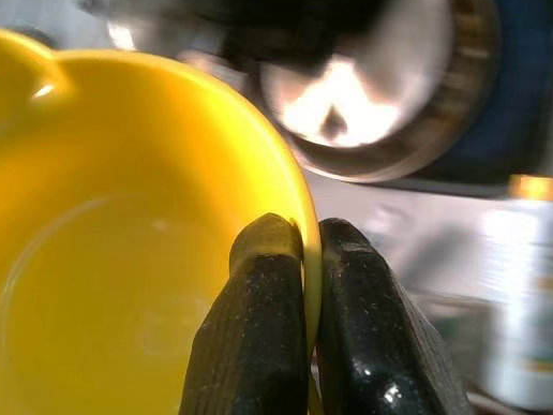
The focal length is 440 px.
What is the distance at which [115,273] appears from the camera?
0.454 feet

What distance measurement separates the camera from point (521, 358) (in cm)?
41.6

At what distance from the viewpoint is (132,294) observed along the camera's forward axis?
13.6 cm

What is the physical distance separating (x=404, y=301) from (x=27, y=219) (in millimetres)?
130

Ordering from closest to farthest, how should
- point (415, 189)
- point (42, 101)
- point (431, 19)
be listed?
point (42, 101) → point (431, 19) → point (415, 189)

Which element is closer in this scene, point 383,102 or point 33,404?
point 33,404

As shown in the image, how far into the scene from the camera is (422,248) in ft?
1.778

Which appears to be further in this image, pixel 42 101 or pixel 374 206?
pixel 374 206

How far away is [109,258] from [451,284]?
0.481 m

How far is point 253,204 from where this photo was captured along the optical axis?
0.376 ft

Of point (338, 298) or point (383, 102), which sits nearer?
point (338, 298)

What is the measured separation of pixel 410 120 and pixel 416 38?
0.082 metres

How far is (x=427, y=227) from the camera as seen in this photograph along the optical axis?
54.0 centimetres

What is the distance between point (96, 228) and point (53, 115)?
3.9 centimetres

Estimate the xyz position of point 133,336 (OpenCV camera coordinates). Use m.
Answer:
(-0.045, 0.041, 0.135)

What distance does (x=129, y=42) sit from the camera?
53.0 centimetres

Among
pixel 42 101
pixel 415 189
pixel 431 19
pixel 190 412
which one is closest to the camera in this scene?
pixel 190 412

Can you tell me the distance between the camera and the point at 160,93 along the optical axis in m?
0.106

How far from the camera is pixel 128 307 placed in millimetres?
136

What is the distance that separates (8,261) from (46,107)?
2.29 inches

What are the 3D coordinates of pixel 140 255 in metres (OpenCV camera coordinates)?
(-0.043, 0.015, 0.137)

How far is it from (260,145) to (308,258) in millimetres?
29

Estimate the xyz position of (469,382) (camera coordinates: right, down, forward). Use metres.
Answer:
(0.203, 0.184, 0.456)
